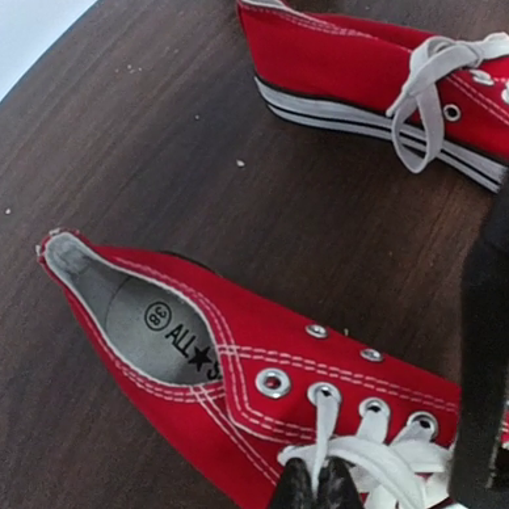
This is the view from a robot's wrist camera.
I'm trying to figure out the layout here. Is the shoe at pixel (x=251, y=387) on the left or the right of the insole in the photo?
right
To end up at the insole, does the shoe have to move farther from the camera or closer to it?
farther
